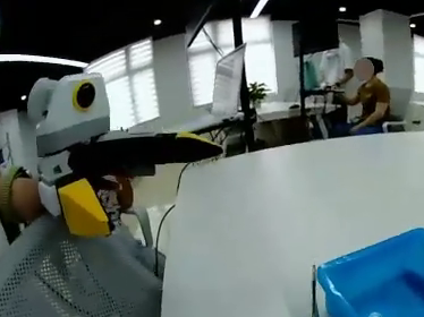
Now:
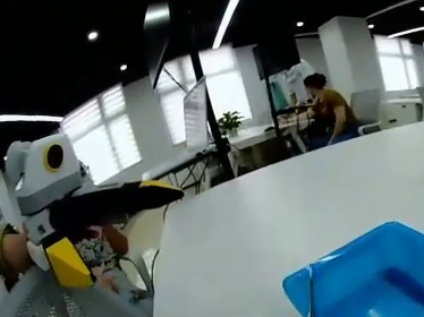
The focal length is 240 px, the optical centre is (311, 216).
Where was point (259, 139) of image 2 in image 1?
[282, 115]
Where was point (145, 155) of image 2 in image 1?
[164, 113]
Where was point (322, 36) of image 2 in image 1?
[362, 26]
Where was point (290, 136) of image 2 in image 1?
[314, 117]
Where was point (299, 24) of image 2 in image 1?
[342, 9]
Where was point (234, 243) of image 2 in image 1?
[255, 218]
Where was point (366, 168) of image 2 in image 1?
[392, 167]
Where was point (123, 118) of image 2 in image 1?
[147, 72]
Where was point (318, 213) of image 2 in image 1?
[342, 203]
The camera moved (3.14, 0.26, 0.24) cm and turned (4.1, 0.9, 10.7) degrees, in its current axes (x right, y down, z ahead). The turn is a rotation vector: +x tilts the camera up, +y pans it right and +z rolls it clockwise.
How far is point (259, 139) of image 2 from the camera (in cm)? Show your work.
Same point in image 1: (282, 115)
Lens distortion: too large to triangulate
Estimated depth ≈ 200.6 cm
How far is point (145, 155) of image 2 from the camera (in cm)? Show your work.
Same point in image 1: (164, 113)
Lens distortion: too large to triangulate
Estimated depth ≈ 327.6 cm
